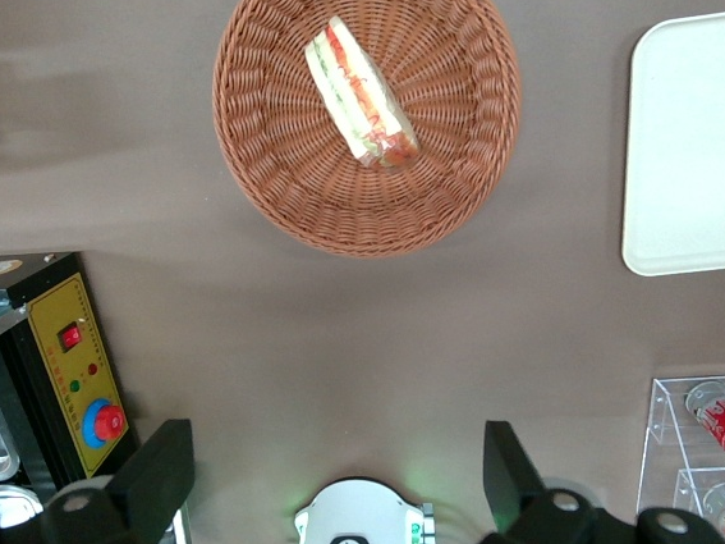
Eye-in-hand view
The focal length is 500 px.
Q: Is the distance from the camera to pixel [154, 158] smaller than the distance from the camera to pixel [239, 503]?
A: Yes.
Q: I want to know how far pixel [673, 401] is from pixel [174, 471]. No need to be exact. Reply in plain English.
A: About 66 centimeters apart.
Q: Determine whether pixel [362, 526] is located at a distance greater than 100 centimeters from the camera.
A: No.
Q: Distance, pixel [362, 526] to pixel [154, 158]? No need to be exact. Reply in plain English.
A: Straight line: 51 centimeters.
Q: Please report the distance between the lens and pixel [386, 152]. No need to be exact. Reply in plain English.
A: Approximately 43 centimeters.
